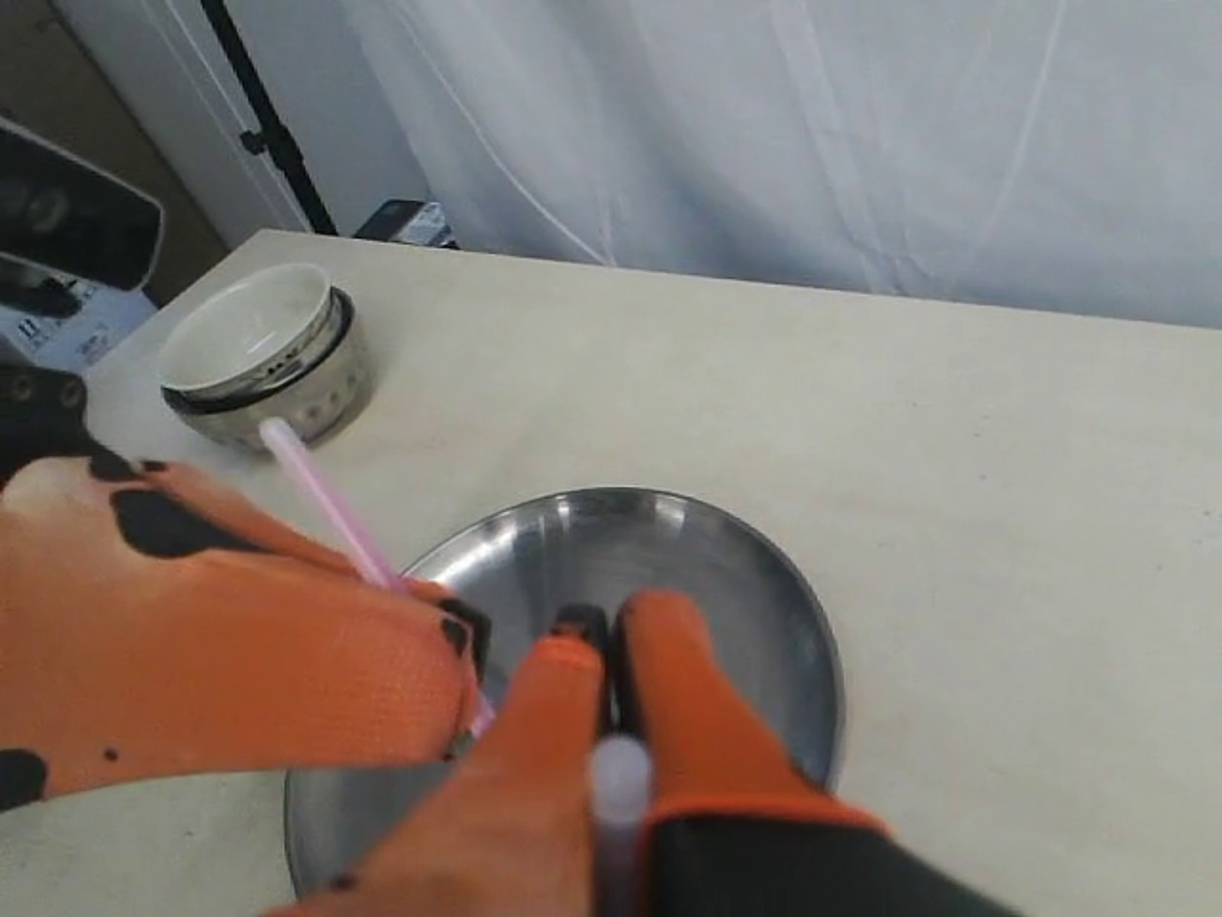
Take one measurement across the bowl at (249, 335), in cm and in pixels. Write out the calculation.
Actual size ≈ 12.3 cm
Edges: (159, 380), (331, 294)
Size in pixels = √((331 - 159)² + (380 - 294)²) = 192 px
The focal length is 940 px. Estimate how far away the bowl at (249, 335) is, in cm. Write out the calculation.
Depth = focal length · actual size / size in pixels = 940 · 12.3 / 192 = 60.2 cm
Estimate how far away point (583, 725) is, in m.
0.09
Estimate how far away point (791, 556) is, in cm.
47.7
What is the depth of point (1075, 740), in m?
0.38
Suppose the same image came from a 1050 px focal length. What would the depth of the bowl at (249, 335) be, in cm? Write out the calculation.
Depth = focal length · actual size / size in pixels = 1050 · 12.3 / 192 = 67.3 cm
